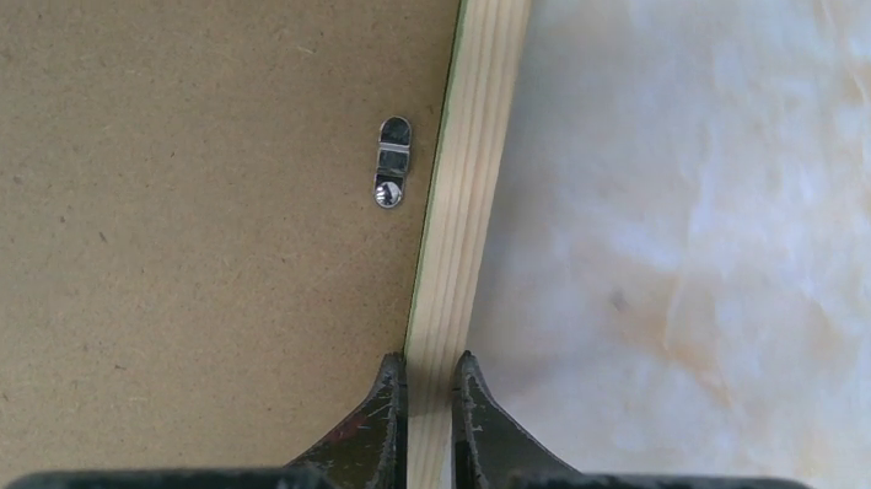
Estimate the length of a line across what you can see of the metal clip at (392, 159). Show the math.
Actual span ~ 2.3 cm
Edge pixels: (387, 208), (398, 117)
Apparent span = sqrt((398 - 387)**2 + (208 - 117)**2) = 92 px
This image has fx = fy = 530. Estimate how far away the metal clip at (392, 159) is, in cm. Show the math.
Distance from the camera = focal length * actual span / apparent span = 530 * 2.3 / 92 = 13.2 cm
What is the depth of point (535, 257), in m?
0.16
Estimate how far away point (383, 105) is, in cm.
13.2
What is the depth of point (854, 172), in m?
0.17
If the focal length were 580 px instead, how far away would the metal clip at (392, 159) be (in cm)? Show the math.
Distance from the camera = focal length * actual span / apparent span = 580 * 2.3 / 92 = 14.5 cm
